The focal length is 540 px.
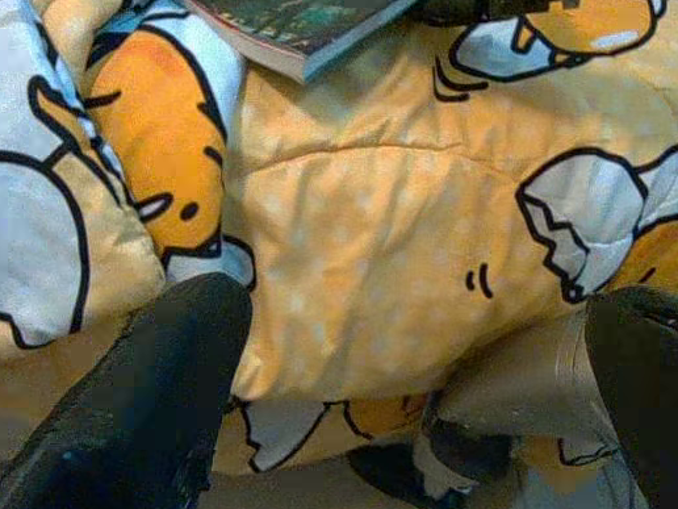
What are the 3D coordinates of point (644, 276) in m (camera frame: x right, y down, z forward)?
(0.239, 0.018, 0.402)

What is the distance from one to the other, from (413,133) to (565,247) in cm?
13.9

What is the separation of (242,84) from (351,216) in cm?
10.6

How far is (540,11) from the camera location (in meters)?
0.311

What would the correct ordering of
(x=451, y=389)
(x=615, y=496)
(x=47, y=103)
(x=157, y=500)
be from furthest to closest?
(x=615, y=496)
(x=451, y=389)
(x=47, y=103)
(x=157, y=500)

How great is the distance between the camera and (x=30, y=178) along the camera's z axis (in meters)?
0.282

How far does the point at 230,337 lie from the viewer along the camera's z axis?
92 mm

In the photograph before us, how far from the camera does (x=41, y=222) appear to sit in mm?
285

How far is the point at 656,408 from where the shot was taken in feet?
0.254

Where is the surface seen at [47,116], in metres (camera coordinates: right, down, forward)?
(-0.147, -0.070, 0.278)

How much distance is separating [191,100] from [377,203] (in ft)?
0.411

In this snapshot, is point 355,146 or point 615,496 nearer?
point 355,146

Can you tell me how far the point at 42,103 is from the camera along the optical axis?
0.912 feet

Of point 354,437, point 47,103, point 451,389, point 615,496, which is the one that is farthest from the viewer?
point 615,496

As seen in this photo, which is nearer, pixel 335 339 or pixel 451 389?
pixel 335 339

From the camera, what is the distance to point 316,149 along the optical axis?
0.340m

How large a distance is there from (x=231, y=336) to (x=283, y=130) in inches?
10.15

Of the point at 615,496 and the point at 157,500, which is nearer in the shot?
the point at 157,500

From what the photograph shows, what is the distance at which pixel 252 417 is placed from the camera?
20.41 inches

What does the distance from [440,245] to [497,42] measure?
162 millimetres

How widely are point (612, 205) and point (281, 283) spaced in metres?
0.234

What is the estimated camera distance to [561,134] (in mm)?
358

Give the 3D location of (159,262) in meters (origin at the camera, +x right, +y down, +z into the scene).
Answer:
(-0.102, 0.005, 0.313)
